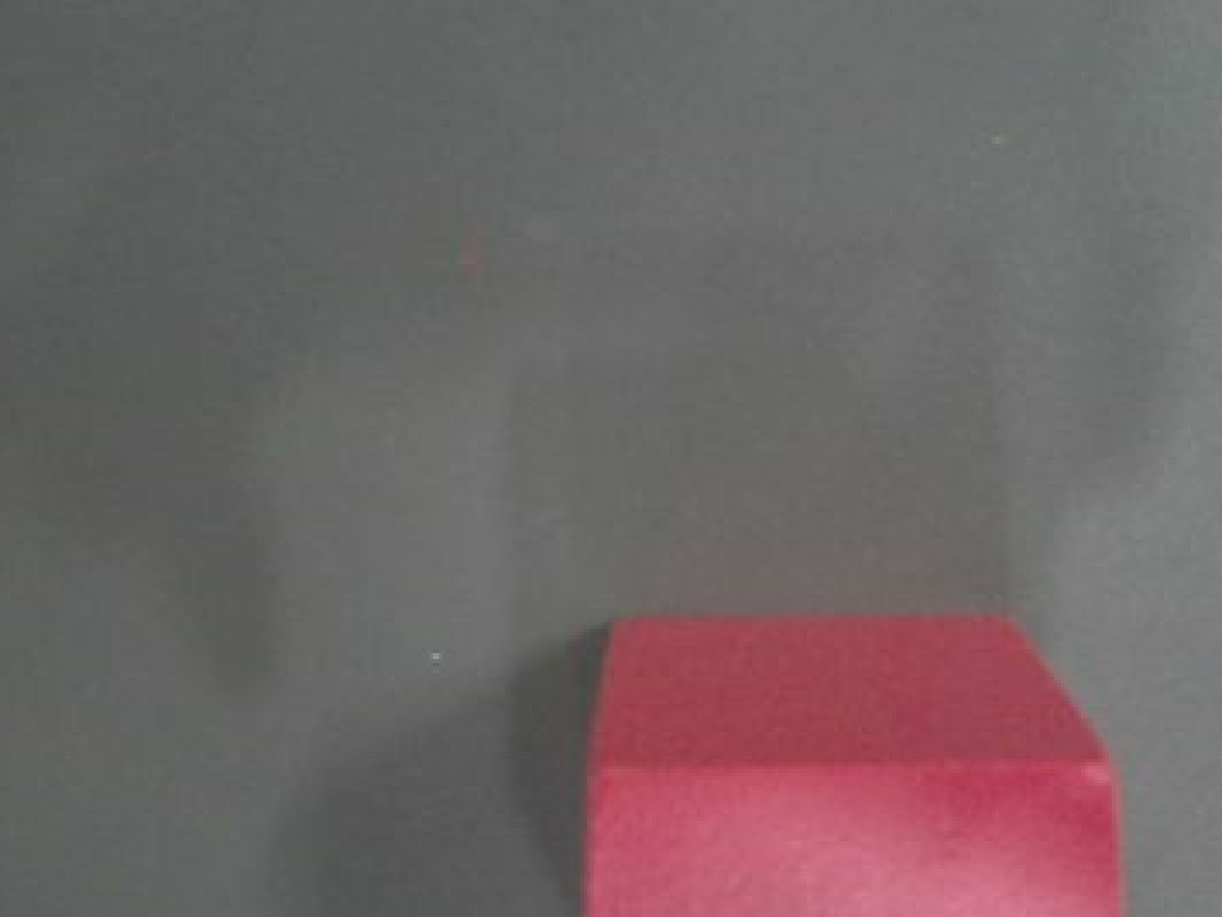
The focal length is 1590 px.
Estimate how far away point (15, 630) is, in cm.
20.0
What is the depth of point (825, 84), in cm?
19.5
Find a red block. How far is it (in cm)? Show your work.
Location: (849, 819)
Opposite edges: (588, 839), (1117, 839)
Apparent span = 1117 - 588 = 529 px
Real span ≈ 5.2 cm
Distance from the camera = focal length · real span / apparent span = 1590 · 5.2 / 529 = 15.6 cm
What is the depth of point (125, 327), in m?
0.198
